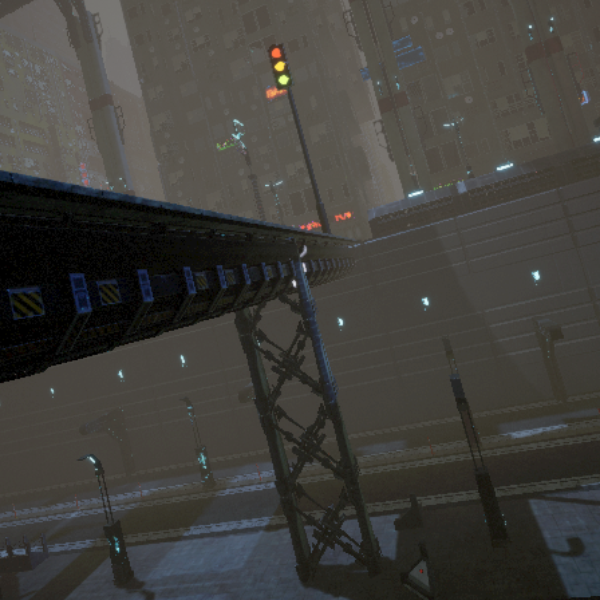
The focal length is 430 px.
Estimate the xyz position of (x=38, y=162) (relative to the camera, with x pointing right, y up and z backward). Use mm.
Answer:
(-40766, 21746, -66193)

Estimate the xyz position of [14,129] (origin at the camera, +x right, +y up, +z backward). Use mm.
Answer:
(-42831, 25907, -63165)

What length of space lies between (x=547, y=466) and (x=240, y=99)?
38440 millimetres

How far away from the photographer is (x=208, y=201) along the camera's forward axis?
42927mm

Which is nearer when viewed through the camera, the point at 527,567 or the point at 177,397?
the point at 527,567

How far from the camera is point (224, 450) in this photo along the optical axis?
3238 centimetres

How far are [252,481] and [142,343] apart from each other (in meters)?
13.5

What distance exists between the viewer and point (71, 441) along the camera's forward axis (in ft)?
118

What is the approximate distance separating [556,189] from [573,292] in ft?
20.1

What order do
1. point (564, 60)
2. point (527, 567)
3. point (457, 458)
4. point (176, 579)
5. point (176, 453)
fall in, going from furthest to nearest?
point (176, 453)
point (564, 60)
point (457, 458)
point (176, 579)
point (527, 567)

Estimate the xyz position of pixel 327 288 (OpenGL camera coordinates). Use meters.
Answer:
(1.88, 0.92, -28.68)

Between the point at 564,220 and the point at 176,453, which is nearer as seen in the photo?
the point at 564,220

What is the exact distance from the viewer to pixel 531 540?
1532cm

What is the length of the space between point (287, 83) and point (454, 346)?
1822cm

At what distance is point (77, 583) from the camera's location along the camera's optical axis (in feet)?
69.8

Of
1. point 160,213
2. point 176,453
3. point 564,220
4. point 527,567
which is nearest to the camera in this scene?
point 160,213

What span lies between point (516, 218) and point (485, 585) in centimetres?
1883

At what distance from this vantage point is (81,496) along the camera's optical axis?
3253cm

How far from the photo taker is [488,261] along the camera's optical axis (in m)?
25.6

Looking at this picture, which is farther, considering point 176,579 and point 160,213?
point 176,579

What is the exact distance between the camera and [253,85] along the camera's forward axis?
4014 centimetres

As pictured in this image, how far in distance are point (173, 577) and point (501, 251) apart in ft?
76.9

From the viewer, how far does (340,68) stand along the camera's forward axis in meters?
46.2
